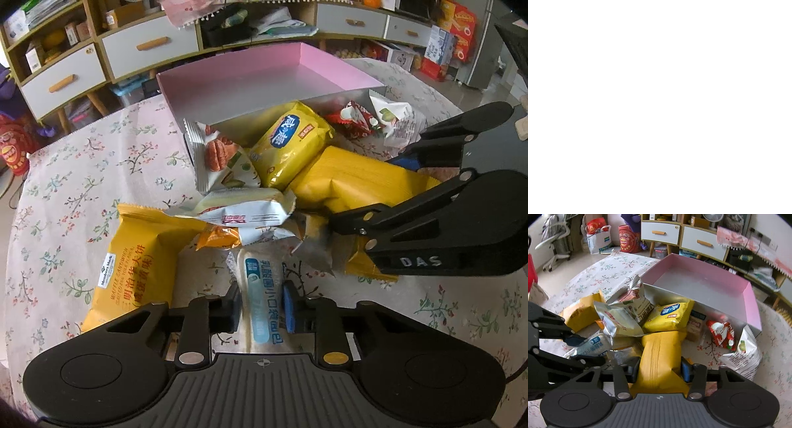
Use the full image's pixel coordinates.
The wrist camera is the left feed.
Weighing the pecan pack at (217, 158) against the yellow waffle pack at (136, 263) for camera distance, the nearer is the yellow waffle pack.
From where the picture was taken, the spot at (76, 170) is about 24.8 centimetres away.
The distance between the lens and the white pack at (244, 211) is 14.8 centimetres.
